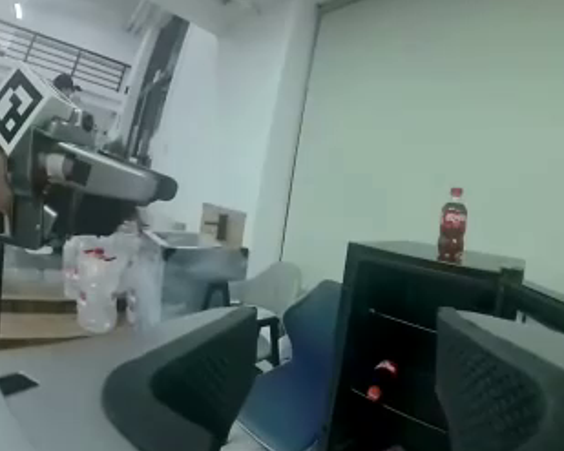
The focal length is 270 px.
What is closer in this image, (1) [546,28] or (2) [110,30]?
(1) [546,28]

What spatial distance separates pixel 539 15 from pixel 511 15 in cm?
13.1

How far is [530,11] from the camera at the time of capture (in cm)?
67.4

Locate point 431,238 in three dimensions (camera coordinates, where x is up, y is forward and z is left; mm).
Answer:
(-74, 1109, -652)

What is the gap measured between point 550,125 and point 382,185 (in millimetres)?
813

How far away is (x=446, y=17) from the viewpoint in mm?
982

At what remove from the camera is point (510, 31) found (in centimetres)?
76.2

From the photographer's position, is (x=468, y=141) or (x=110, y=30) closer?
(x=468, y=141)

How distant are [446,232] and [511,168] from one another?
656mm

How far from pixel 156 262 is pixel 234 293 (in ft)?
1.454

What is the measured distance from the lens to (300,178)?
1.723 m

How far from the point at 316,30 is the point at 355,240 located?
4.926 feet

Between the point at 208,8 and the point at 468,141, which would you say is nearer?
the point at 468,141

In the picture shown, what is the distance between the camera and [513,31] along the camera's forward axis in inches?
29.57

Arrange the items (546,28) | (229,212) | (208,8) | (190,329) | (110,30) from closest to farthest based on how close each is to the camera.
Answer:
1. (190,329)
2. (546,28)
3. (229,212)
4. (208,8)
5. (110,30)

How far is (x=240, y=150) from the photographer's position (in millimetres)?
1861

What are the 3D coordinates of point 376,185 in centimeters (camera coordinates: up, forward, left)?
(19.6, 131.9, -47.4)

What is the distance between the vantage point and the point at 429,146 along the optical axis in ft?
3.618

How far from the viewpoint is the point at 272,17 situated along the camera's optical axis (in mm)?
1729

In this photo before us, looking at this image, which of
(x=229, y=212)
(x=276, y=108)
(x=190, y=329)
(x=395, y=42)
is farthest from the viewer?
(x=229, y=212)

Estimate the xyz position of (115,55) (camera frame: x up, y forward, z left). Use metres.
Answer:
(3.844, 5.673, 4.235)

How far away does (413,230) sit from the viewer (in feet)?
3.853

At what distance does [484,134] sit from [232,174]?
1.551 metres
